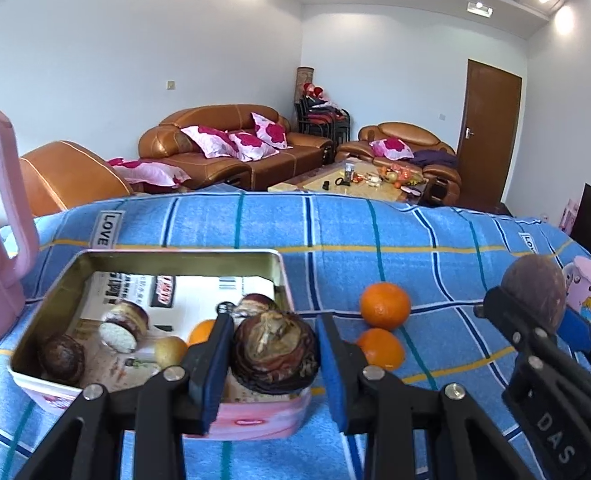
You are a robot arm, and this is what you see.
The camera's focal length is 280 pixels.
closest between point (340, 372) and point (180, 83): point (340, 372)
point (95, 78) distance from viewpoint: 1.5 m
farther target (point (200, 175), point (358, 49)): point (358, 49)
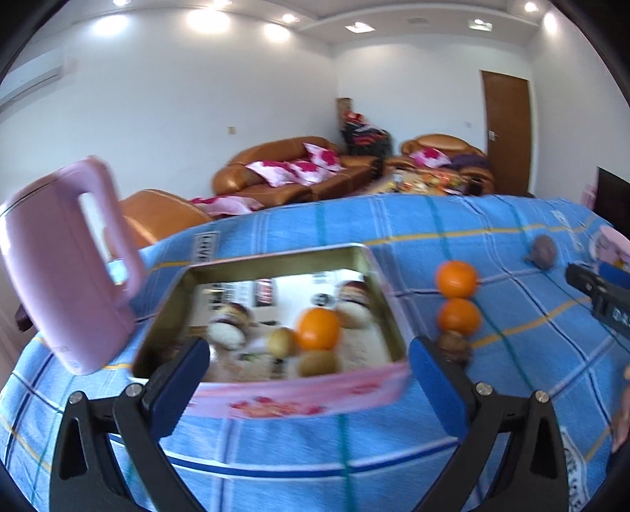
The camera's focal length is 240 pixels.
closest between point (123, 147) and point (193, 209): point (193, 209)
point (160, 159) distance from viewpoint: 1.7 m
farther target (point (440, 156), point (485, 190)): point (440, 156)
